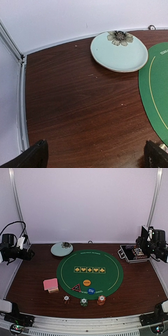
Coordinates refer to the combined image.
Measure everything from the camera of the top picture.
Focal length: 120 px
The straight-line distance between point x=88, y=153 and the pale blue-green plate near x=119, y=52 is thirty-three centimetres.
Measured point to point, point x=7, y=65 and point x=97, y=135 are thirty-eight centimetres apart.
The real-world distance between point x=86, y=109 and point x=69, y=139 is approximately nine centimetres.
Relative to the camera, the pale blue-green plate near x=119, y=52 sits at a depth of thirty-eight centimetres.
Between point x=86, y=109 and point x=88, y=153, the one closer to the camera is point x=88, y=153.
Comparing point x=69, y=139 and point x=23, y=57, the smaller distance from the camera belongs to point x=69, y=139.
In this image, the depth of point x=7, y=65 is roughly thirty-seven centimetres.
